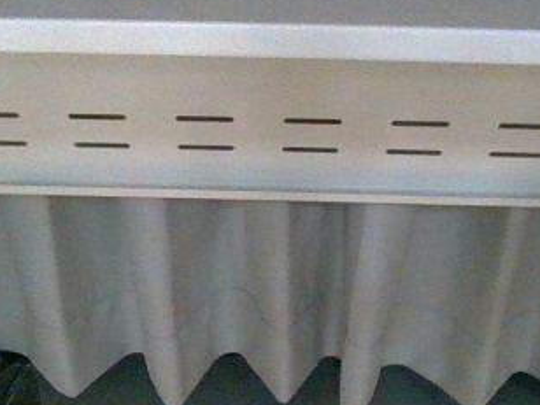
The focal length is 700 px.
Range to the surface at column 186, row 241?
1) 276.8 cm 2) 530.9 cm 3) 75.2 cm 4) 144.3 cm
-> 3
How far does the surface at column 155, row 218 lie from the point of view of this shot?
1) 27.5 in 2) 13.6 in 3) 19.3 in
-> 1
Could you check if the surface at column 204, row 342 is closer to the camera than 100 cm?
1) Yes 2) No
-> 1
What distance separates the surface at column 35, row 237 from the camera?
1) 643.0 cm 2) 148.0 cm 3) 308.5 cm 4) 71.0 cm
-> 4
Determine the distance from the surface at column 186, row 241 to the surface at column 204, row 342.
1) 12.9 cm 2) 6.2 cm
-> 1
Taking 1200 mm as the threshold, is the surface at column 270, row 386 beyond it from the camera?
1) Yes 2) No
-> 2
